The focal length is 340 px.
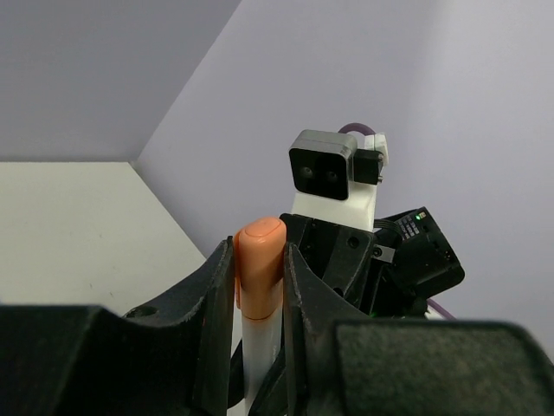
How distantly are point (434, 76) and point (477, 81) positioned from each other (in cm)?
7.2

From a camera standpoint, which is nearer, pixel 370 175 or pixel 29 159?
pixel 370 175

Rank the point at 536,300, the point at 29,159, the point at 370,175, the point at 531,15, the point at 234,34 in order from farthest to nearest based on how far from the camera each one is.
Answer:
the point at 234,34 → the point at 29,159 → the point at 536,300 → the point at 531,15 → the point at 370,175

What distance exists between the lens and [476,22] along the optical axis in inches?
22.73

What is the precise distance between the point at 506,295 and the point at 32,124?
0.925 m

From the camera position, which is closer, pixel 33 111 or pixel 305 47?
pixel 33 111

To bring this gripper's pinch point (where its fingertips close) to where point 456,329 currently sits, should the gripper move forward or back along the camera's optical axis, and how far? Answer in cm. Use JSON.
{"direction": "back", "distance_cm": 11.5}

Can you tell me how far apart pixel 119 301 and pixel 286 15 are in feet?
2.136

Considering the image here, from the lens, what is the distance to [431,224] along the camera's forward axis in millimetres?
276

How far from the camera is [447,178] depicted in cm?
63.0

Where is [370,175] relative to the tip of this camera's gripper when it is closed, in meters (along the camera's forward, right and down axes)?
(0.077, 0.069, -0.041)

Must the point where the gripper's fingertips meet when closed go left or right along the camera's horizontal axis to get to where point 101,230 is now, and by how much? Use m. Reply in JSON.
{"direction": "left", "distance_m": 0.338}

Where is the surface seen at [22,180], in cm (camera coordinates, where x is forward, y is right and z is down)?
(62.0, -47.0, -5.5)

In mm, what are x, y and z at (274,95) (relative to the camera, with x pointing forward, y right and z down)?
(742, -2, -251)

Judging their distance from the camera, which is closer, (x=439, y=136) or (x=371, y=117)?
(x=439, y=136)

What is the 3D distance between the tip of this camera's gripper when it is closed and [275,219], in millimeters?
16

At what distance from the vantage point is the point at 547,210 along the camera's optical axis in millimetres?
575

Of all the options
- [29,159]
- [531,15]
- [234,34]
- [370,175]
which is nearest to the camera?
[370,175]

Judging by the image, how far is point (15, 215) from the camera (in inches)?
22.19

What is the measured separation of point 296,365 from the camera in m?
0.031

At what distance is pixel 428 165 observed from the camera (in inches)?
25.20

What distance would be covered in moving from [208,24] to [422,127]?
19.45 inches

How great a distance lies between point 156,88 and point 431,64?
0.575 meters

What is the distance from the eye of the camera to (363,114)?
67.4 cm

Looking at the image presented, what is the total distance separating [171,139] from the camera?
86.7cm

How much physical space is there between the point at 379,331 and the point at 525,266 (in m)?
0.722

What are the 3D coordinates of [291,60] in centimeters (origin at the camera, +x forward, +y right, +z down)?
(71.7, 3.3, -31.8)
